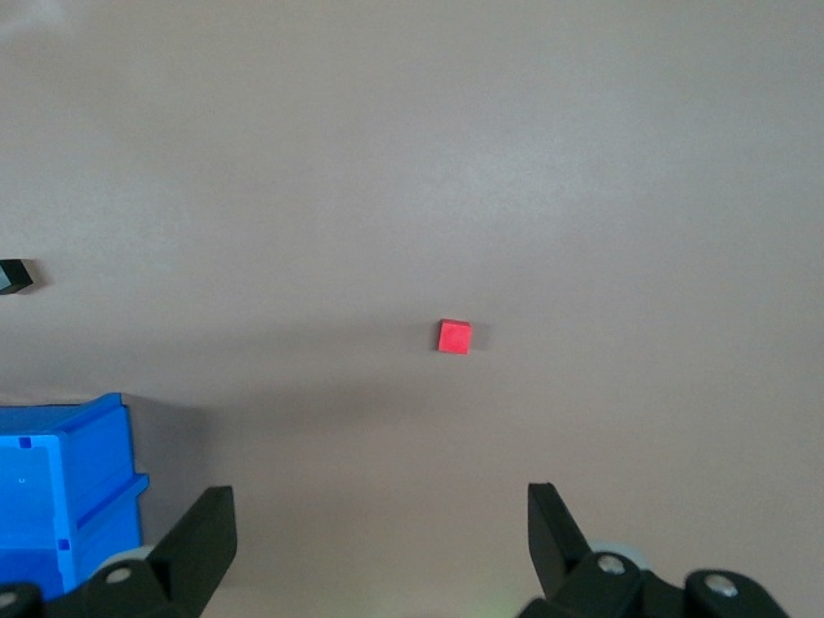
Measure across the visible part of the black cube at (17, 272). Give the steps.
Real span ≈ 4.3 cm
Opposite edges: (17, 259), (17, 291)
Apparent span = 291 − 259 = 32 px
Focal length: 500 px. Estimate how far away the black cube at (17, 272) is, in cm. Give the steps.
Depth = focal length × real span / apparent span = 500 × 4.3 / 32 = 67.2 cm
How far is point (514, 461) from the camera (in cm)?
66.2
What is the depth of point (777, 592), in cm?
67.1
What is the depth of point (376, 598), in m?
0.700
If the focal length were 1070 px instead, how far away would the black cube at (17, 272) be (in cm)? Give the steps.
Depth = focal length × real span / apparent span = 1070 × 4.3 / 32 = 143.8 cm
